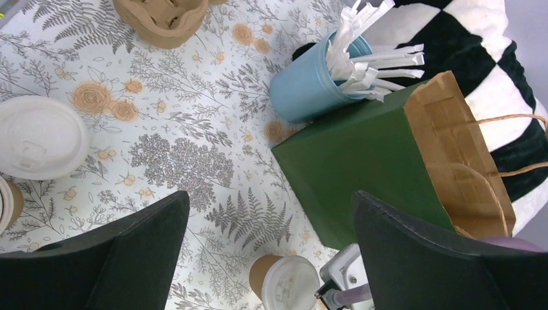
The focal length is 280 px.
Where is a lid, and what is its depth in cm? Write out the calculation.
Location: (44, 137)
Edges: (44, 97), (44, 179)
Apparent span = 179 - 97 = 82 px
True span ≈ 9.2 cm
Distance = focal length * true span / apparent span = 280 * 9.2 / 82 = 31.4 cm
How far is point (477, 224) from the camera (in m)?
0.366
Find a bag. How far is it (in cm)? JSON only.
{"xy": [398, 148], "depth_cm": 28.2}
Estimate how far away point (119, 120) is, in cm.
38.4
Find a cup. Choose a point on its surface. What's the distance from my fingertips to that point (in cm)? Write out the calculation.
Where the fingertips would meet: at (271, 193), depth ≈ 14.9 cm
Cup: at (307, 95), depth ≈ 42.4 cm
Forward = object depth - fingertip depth = 42.4 - 14.9 = 27.5 cm
Right of the fingertips ≈ 5.1 cm
Down from the fingertips ≈ -11.4 cm
Distance = sqrt(forward^2 + right^2 + down^2) = sqrt(27.5^2 + 5.1^2 + (-11.4)^2) = 30.2 cm
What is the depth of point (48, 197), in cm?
33.8
